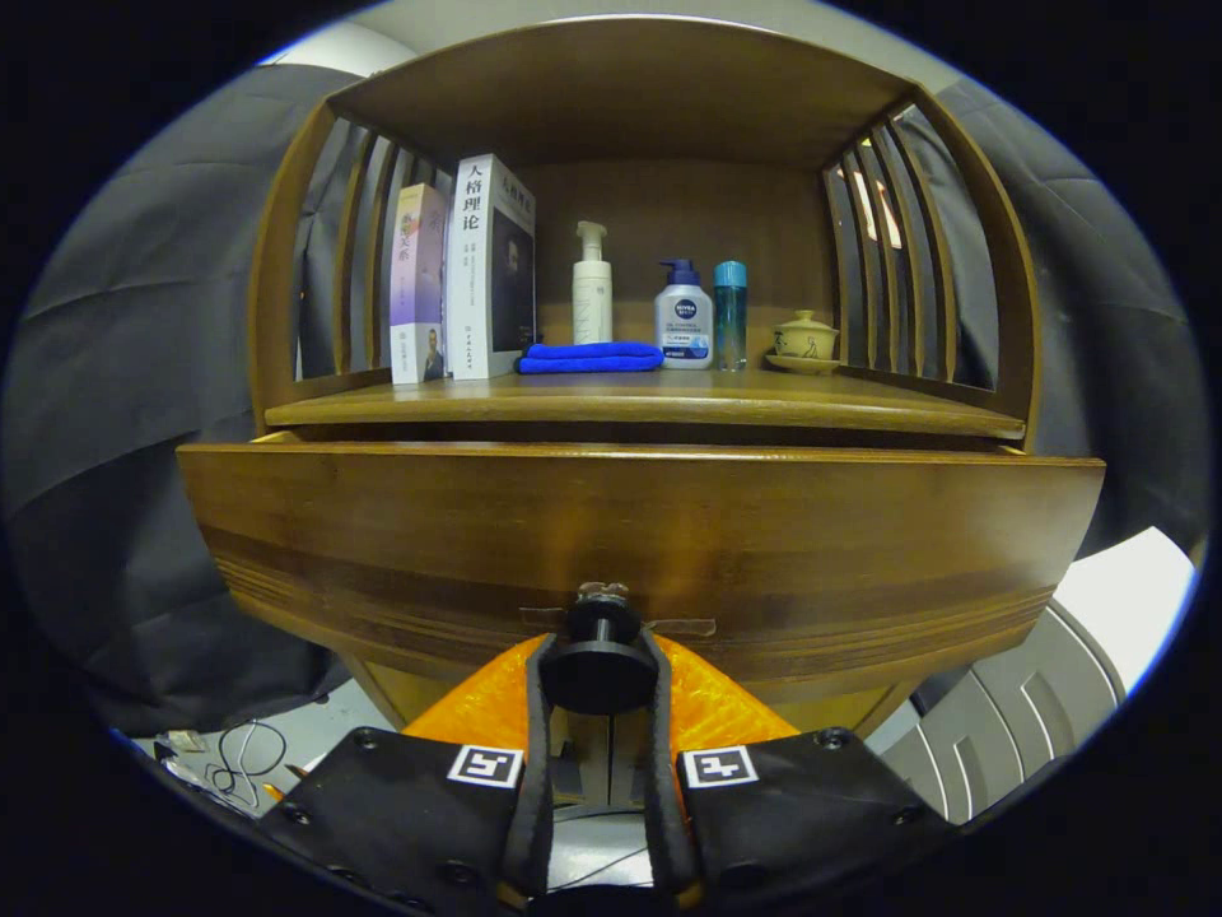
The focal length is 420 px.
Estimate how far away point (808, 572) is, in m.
0.143
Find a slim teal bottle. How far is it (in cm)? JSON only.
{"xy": [731, 271], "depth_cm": 38.4}
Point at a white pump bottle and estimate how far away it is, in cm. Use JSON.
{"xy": [589, 291], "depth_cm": 40.7}
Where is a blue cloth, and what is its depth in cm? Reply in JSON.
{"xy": [624, 354], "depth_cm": 37.8}
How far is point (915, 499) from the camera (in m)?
0.129
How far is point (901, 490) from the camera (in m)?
0.129
